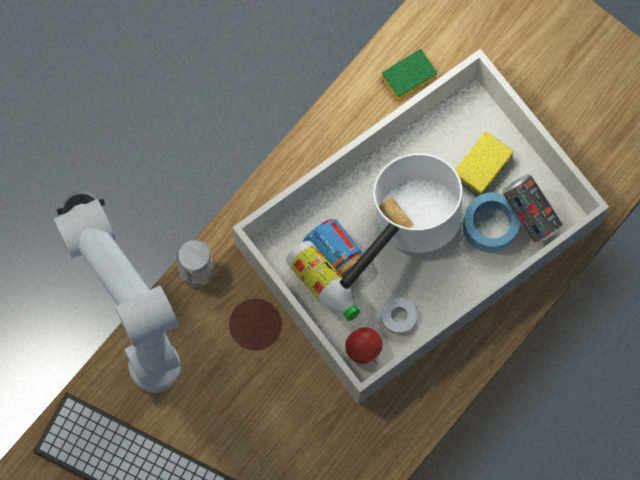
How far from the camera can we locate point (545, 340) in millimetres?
5215

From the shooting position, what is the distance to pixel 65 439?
442.7 cm

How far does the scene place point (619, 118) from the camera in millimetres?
4624

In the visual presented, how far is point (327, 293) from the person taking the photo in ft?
14.382

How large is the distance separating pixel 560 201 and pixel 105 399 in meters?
0.970

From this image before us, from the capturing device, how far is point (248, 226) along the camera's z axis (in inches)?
175.35

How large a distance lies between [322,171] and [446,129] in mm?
296

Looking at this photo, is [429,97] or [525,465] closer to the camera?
[429,97]

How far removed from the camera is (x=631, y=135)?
4.615m

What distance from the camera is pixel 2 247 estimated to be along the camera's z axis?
5.259 metres

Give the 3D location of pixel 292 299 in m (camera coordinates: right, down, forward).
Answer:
(-0.052, 0.112, 4.397)

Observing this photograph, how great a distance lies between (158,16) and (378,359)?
128.3 centimetres

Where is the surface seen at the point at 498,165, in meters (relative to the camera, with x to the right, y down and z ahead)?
(0.350, -0.146, 4.554)

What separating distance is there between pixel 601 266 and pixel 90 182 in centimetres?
117.6

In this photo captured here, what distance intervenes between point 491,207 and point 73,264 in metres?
1.129

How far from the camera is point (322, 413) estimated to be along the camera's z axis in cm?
446.3

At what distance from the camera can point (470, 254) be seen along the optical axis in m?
4.545

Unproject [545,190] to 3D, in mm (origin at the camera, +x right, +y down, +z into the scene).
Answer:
(444, -97, 4580)

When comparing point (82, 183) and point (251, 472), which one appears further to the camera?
point (82, 183)

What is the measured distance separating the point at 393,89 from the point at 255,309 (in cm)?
51.8
